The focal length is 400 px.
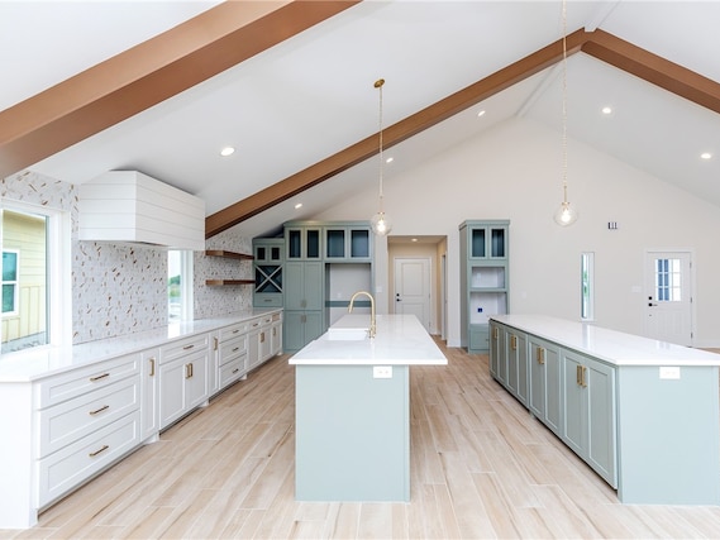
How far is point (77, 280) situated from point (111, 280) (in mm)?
376

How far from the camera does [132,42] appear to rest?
2.15 m

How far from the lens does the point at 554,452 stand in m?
2.91

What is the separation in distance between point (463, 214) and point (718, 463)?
17.8ft

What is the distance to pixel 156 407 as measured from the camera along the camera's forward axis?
3.12 metres

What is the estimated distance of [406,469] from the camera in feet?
7.49

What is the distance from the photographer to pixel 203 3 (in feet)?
6.96

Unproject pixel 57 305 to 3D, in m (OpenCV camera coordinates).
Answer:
(-2.27, 0.27, 3.01)

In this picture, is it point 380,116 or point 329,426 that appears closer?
point 329,426

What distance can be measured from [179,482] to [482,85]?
470cm

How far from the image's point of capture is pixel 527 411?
3.76m

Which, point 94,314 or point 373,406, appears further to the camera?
point 94,314

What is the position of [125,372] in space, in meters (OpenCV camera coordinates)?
(-1.63, 0.71, 2.78)

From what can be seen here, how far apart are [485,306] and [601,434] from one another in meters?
4.73

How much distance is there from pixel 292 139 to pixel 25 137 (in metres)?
2.26

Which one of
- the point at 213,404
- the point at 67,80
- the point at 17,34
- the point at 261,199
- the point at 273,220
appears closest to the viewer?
the point at 17,34

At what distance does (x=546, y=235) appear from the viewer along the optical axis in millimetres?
7114

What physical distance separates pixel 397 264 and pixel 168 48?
6650 millimetres

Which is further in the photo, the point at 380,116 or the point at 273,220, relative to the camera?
the point at 273,220

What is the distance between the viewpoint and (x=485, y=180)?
23.6 ft

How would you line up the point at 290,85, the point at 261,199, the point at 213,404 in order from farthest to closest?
1. the point at 261,199
2. the point at 213,404
3. the point at 290,85

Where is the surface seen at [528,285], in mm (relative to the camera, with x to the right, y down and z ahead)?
(3039, 273, 7122)

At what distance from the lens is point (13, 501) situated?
2.08 meters
